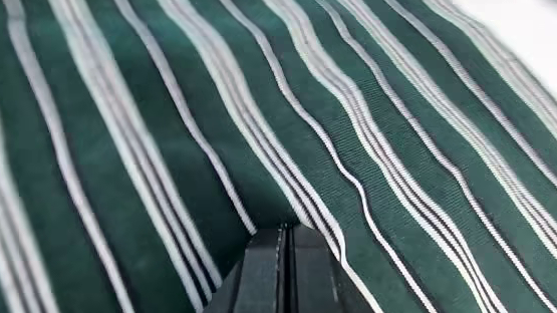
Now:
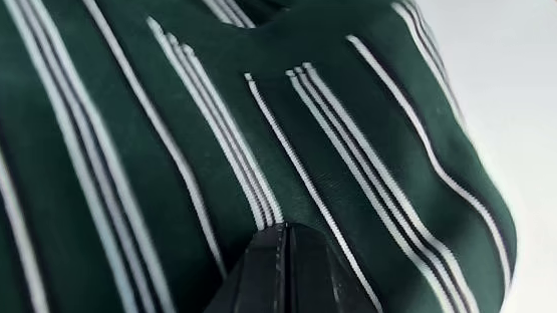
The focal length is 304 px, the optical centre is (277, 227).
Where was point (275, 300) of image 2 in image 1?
on the gripper
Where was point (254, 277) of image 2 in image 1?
on the gripper
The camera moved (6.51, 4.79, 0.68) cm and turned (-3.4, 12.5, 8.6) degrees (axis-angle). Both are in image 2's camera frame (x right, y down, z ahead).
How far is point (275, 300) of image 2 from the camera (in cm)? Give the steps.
Same point in image 1: it moves with the camera, so can't triangulate
Estimated depth ≈ 6.0 cm
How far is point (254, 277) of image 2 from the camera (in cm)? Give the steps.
Same point in image 1: it moves with the camera, so can't triangulate
Estimated depth ≈ 6.6 cm
